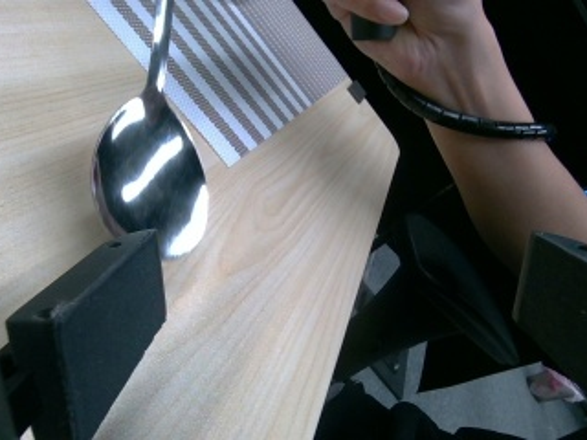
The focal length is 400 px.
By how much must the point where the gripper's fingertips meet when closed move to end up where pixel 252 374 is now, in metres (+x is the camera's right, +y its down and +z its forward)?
(-0.028, 0.049, 0.032)

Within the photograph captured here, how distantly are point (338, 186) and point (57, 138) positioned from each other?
0.608ft

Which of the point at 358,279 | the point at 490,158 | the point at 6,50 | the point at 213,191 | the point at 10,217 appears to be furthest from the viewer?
the point at 490,158

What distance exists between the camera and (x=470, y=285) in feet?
1.417

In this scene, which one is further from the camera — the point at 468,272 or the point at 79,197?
the point at 468,272

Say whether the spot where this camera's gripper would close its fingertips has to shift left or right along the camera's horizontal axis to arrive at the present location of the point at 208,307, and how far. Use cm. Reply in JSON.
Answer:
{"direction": "left", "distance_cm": 4.4}

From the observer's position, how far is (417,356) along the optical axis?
5.552ft

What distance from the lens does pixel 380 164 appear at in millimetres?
381

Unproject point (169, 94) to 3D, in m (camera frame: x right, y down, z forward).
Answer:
(-0.059, -0.060, 0.191)

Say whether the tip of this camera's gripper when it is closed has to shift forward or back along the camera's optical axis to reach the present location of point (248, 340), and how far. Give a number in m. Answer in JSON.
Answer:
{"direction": "forward", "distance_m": 0.039}

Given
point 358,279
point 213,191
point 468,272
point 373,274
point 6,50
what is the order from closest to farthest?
point 6,50 → point 213,191 → point 358,279 → point 468,272 → point 373,274

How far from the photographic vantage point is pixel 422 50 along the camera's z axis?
22.2cm

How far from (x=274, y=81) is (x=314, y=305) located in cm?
17.4

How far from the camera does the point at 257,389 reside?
0.144 meters

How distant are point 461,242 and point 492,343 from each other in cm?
11.6

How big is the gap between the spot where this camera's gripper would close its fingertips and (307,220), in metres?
0.114

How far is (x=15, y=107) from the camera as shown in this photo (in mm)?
129

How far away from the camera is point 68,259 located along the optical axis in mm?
118

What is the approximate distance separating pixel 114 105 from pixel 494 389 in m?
2.399

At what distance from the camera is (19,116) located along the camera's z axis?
12.9 centimetres

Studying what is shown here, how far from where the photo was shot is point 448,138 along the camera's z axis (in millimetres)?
264

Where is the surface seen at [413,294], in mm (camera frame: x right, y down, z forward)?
(128, 79, 421)

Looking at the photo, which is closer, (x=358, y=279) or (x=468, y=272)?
(x=358, y=279)

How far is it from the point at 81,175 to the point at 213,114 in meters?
0.090

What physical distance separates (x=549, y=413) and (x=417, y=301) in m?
2.788

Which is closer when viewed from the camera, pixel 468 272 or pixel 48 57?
pixel 48 57

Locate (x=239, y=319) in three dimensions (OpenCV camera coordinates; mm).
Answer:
(-21, 39, 154)
